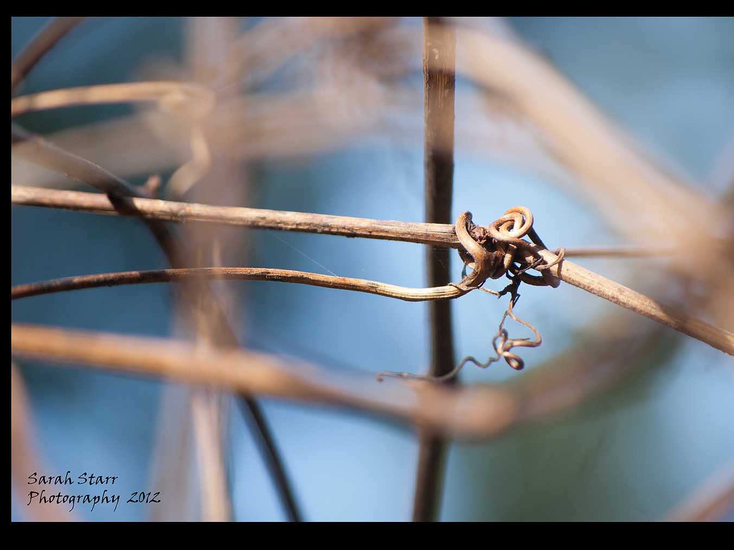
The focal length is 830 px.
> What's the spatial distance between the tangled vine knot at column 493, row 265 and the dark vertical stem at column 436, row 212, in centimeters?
Estimated: 1.7 centimeters.
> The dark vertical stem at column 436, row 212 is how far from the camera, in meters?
Somewhere near 0.142 meters.
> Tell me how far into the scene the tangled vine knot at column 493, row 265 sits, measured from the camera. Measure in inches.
Estimated at 5.1 inches.
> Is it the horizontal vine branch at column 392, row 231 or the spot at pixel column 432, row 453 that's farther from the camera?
The spot at pixel column 432, row 453 is deeper.
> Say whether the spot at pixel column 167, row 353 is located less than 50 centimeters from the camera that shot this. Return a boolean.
true
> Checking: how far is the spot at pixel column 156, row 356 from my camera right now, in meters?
Maybe 0.208 meters.
